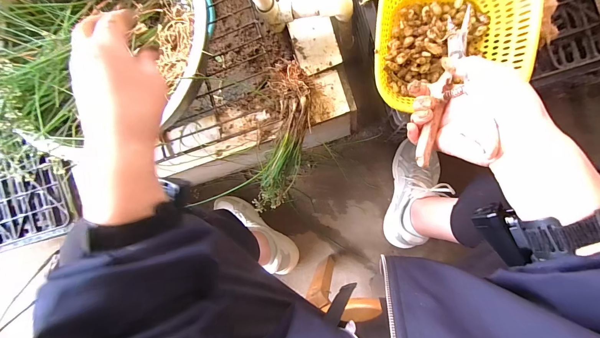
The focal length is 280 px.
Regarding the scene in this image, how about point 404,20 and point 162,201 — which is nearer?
point 162,201

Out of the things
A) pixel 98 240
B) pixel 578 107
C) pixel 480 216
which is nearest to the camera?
pixel 98 240

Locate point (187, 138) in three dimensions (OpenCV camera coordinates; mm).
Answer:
(-218, -59, 534)

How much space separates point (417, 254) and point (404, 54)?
52.3 centimetres

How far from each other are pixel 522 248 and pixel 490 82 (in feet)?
0.54

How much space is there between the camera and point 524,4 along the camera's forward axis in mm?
355

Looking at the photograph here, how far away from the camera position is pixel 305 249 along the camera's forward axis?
76.6 centimetres

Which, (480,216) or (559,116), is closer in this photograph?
(480,216)

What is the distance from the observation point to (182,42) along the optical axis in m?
0.42

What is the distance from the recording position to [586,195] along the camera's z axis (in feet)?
0.74

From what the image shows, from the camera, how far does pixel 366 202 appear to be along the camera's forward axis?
29.03 inches

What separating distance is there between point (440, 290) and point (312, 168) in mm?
541

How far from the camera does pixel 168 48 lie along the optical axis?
428 mm

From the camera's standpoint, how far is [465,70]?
28.2 centimetres

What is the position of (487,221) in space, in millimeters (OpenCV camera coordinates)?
(197, 55, 292)

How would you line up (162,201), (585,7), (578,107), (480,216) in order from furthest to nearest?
(578,107)
(585,7)
(480,216)
(162,201)

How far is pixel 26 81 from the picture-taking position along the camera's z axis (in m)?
0.44

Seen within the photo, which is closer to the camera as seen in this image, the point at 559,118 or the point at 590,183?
the point at 590,183

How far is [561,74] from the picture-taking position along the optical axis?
40.3cm

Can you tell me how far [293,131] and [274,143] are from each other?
2.37 inches

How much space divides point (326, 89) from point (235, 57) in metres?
0.29

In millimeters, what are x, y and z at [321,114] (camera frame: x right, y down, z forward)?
(38, -97, 489)
